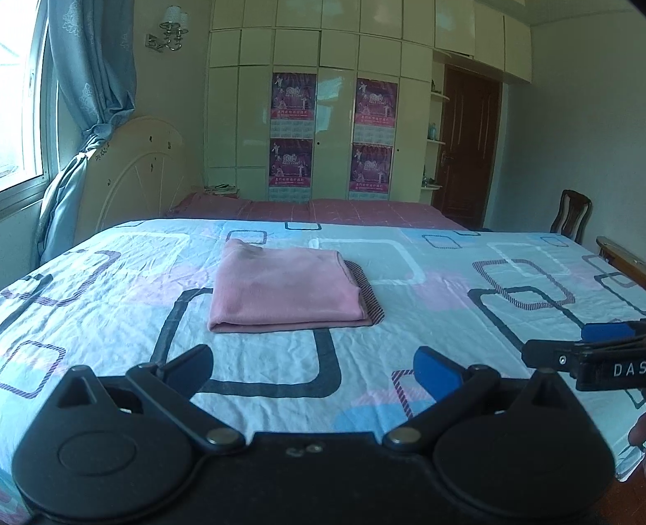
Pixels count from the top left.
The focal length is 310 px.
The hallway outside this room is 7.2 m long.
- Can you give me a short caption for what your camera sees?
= A folded pink cloth lies on a patterned bedspread in a bedroom with tall cream cabinets.
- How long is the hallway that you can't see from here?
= The hallway is 7.2 m long.
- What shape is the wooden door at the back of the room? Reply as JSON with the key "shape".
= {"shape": "rectangular"}
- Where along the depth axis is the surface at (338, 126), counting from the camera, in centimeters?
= 262
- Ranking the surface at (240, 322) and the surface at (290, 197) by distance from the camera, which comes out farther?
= surface at (290, 197)
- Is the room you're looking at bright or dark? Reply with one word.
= Bright
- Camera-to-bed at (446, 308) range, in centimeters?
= 54
